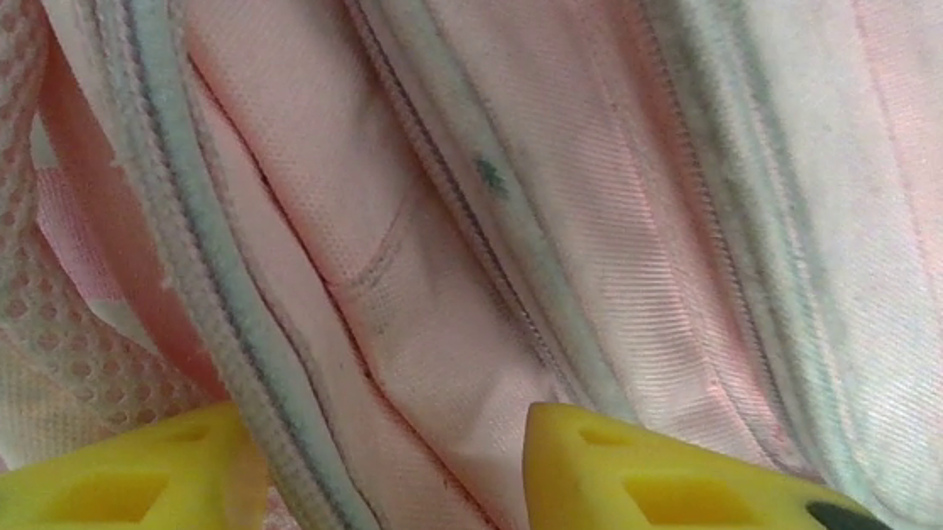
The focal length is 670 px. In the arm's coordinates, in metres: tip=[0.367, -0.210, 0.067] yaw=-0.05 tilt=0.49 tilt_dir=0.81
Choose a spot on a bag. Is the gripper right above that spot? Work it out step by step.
Bag: at (395, 114)
Spot straight below the gripper: (395, 435)
Error right in the picture ≈ 0.000 m
Error up in the picture ≈ 0.044 m
Picture right, in the arm's axes = (cos(yaw), sin(yaw)) = (cos(-0.05), sin(-0.05)) = (0.999, -0.050)
Picture up, in the arm's axes = (-sin(yaw), cos(yaw)) = (0.050, 0.999)
Move = error right × picture right + error up × picture up = 0.000 × (0.999, -0.050) + 0.044 × (0.050, 0.999) = (0.002, 0.044) m
Target = tip + move = (0.367, -0.210) + (0.002, 0.044) = (0.369, -0.166) m
Length of the move = √(0.002² + 0.044²) = 0.044 m
Lined up (within 0.02 m)? 0.044 ≥ 0.02, so no
